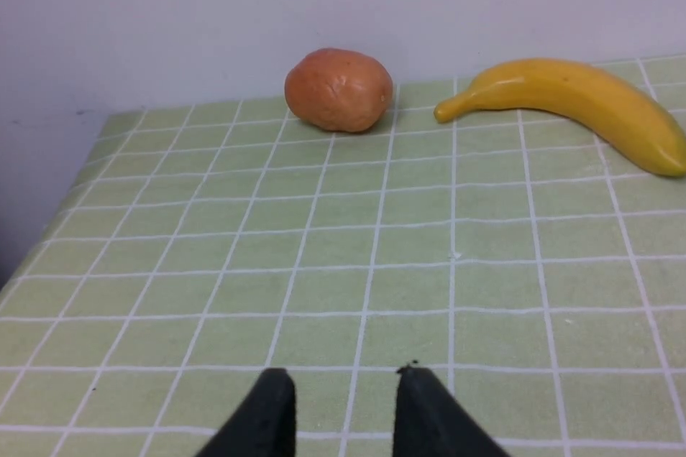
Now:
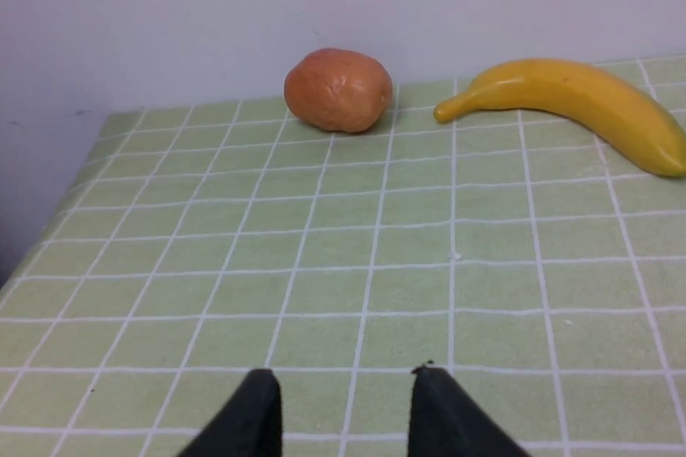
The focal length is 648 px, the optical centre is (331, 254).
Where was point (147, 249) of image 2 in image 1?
[147, 249]
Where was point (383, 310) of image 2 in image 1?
[383, 309]
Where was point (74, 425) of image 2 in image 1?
[75, 423]
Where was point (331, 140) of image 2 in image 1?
[332, 140]
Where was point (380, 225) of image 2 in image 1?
[381, 224]
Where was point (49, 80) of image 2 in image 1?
[50, 79]
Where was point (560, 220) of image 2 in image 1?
[560, 220]
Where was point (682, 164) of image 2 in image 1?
[682, 164]
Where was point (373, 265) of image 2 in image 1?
[373, 264]
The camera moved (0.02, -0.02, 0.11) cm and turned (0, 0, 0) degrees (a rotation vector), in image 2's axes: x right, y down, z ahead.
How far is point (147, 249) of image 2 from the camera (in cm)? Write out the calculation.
Match in image 1: (147, 249)
Lens distortion: small
Without the rotation = (147, 249) rotated by (0, 0, 0) degrees = (147, 249)
Parallax in x = 147 - 147 = 0 px, too small to triangulate
Depth: about 41.7 cm
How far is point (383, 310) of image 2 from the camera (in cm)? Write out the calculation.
Match in image 1: (383, 309)
Lens distortion: small
Without the rotation = (383, 309) rotated by (0, 0, 0) degrees = (383, 309)
Parallax in y = 309 - 310 = -1 px, too small to triangulate
Depth: about 33.9 cm
